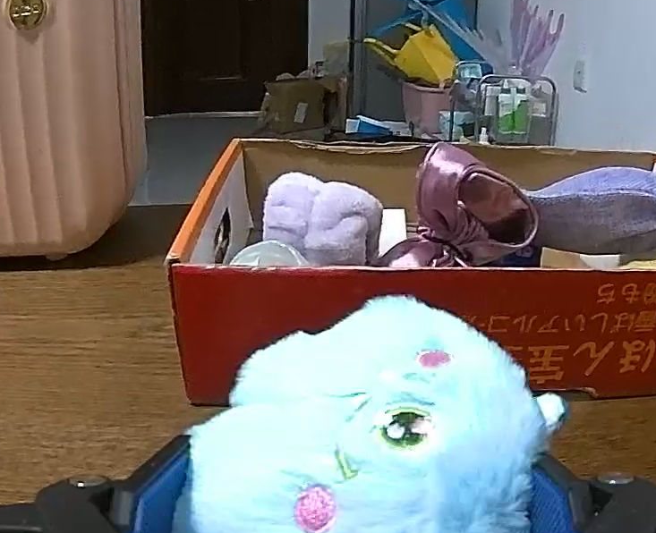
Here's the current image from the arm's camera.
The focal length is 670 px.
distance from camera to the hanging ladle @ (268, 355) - Not in frame.
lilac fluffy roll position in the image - (323, 219)
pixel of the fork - No fork in view.
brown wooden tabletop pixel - (1, 402)
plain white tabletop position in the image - Not visible.
